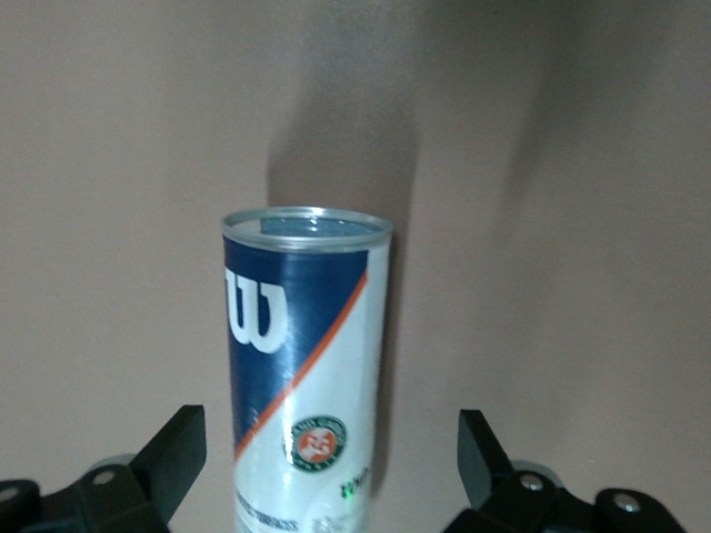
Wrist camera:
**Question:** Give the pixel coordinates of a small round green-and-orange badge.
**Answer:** x=318, y=444

